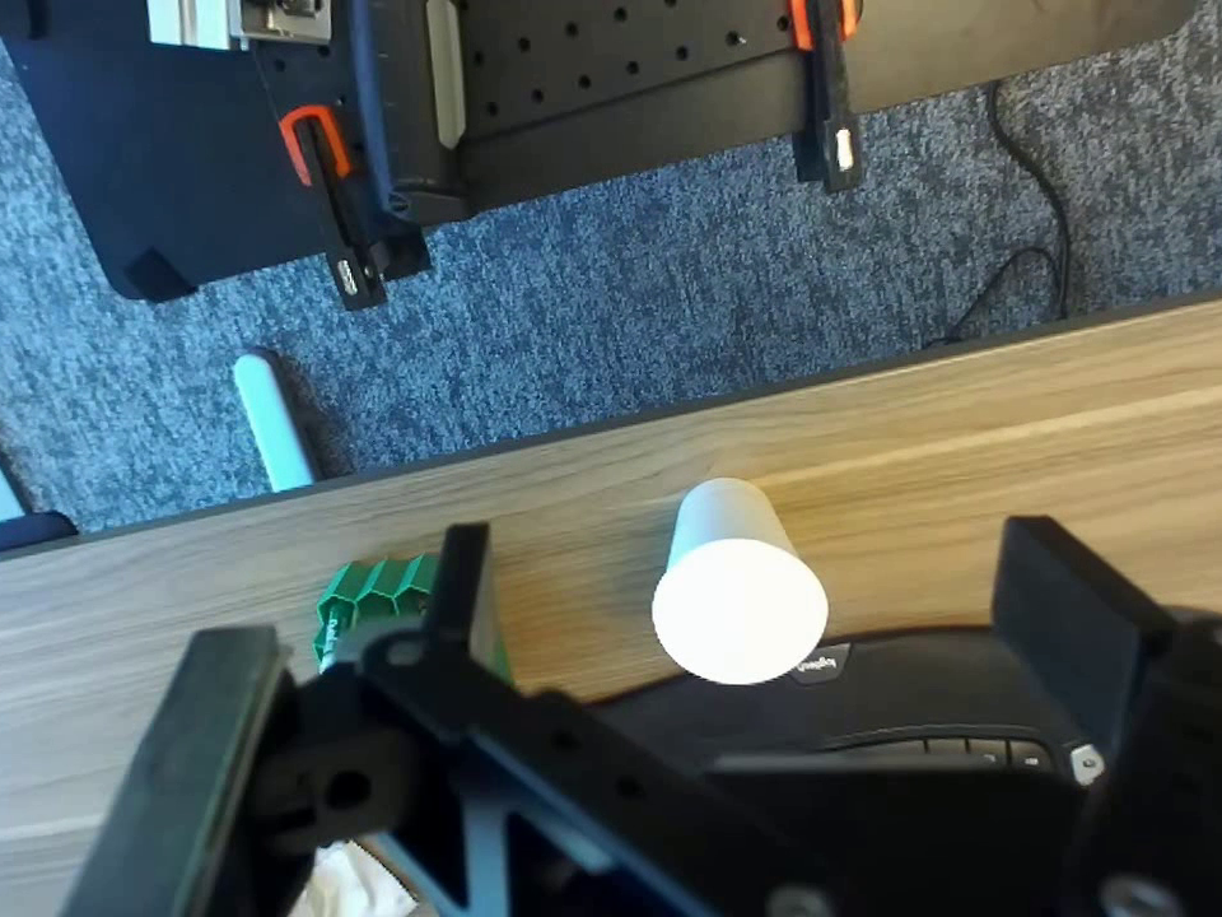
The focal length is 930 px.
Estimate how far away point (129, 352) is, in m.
1.376
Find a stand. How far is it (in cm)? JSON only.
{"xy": [379, 586], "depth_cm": 59.0}
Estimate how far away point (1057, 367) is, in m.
0.528
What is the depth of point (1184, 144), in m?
1.203
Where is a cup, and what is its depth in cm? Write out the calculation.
Position in the image: (737, 604)
Edge pixels: (655, 634), (793, 546)
Apparent span = √((793 − 655)² + (634 − 546)²) = 164 px
Real span ≈ 8.7 cm
Distance from the camera = focal length × real span ÷ apparent span = 930 × 8.7 ÷ 164 = 49.3 cm
